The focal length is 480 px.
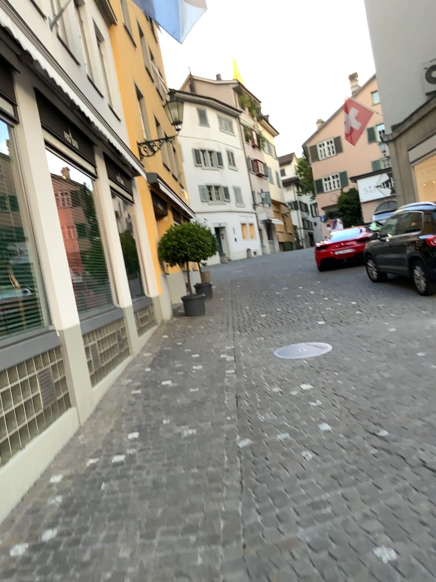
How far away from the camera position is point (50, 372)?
4090mm

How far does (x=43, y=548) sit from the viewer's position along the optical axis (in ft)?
8.40

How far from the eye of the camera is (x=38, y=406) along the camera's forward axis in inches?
150

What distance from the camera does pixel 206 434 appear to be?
3832 millimetres

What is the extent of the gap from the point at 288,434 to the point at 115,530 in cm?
145

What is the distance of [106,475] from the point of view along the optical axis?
3.37 meters

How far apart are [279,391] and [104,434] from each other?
165 cm

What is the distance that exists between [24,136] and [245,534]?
3852 millimetres

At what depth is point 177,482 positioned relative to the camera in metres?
3.12

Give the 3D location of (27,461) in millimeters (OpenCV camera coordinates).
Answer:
(-1311, 1221, 3318)

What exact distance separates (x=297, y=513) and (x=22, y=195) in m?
3.60

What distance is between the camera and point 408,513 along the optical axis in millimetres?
2387

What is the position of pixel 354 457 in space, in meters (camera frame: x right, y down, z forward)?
(0.88, 1.10, 3.08)

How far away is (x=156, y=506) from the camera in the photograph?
9.34ft

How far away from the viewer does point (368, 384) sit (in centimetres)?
437

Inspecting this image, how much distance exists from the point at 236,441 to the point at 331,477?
36.1 inches

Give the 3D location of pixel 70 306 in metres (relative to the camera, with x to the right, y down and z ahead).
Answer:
(-1.41, 0.21, 4.60)
